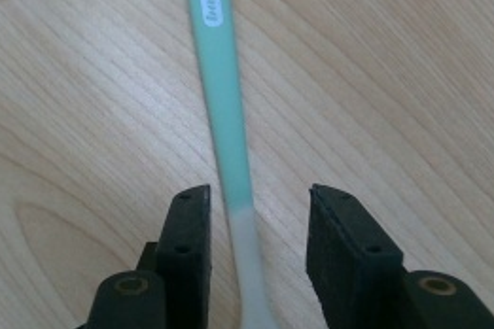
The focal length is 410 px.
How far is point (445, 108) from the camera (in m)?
0.16
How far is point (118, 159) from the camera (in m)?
0.14
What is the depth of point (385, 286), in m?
0.07
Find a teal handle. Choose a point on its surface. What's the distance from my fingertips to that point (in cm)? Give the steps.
Where the fingertips would meet: at (258, 216), depth: about 11.2 cm
Teal handle: at (209, 6), depth: about 14.7 cm
Ahead = object depth - fingertip depth = 14.7 - 11.2 = 3.5 cm
Right of the fingertips: about -1.5 cm
Down from the fingertips: about -7.3 cm
Straight-line distance = sqrt(ahead^2 + right^2 + down^2) = sqrt(3.5^2 + (-1.5)^2 + (-7.3)^2) = 8.2 cm
